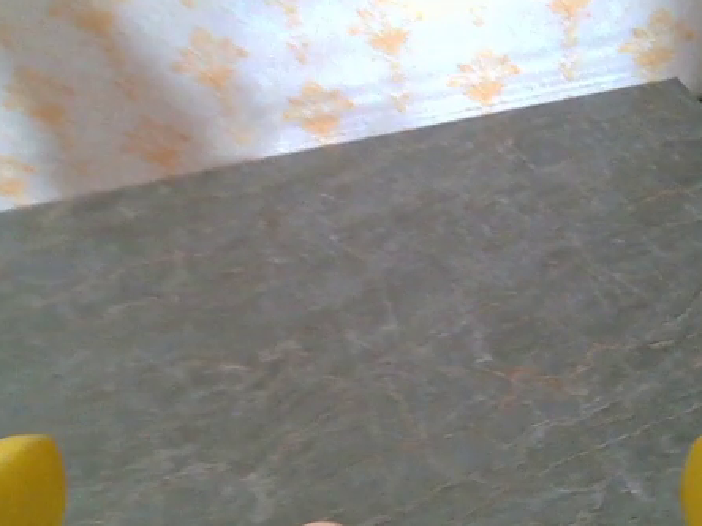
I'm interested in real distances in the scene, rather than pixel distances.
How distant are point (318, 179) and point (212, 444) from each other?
237 mm

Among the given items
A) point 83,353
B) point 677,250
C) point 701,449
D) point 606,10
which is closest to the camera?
point 701,449

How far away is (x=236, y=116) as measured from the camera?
0.521 meters

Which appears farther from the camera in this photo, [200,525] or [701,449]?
[200,525]

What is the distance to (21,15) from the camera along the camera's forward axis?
45.1 cm

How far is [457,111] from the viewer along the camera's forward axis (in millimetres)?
529

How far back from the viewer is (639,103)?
499 millimetres

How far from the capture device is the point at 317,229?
1.531 feet

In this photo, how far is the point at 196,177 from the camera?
1.799 ft

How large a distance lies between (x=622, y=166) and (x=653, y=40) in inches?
5.07

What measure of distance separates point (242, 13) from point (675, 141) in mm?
344

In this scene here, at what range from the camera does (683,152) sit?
0.448m

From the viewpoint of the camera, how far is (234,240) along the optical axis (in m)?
0.477

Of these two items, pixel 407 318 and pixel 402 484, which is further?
pixel 407 318

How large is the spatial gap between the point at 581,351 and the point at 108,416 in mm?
285

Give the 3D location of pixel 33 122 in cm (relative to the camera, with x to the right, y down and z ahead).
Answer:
(-26.3, -11.7, 51.4)

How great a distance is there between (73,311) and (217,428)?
16.8cm

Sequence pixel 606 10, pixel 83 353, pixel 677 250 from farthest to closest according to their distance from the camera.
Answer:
pixel 606 10 > pixel 83 353 > pixel 677 250

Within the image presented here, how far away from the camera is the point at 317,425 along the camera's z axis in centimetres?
35.2

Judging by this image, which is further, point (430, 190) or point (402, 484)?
point (430, 190)

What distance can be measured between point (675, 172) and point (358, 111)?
254 mm

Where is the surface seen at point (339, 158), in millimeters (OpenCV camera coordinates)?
(-10, -89, 526)

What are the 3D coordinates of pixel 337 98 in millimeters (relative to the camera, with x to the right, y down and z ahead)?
(-11, -139, 515)
